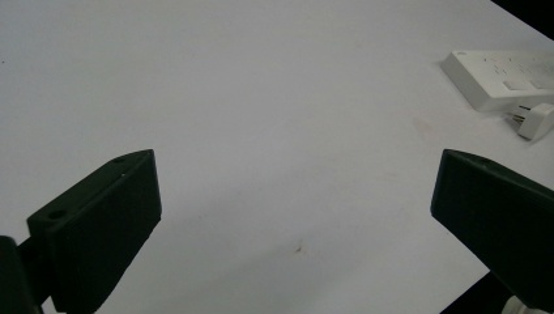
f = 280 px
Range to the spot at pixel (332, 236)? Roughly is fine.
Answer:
Approx. 22cm
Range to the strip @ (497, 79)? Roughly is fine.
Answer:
Approx. 34cm
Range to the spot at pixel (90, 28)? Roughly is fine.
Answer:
Approx. 29cm
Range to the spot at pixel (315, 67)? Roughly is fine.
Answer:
Approx. 33cm
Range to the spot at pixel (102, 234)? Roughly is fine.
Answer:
Approx. 7cm
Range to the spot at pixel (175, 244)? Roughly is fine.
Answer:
Approx. 19cm
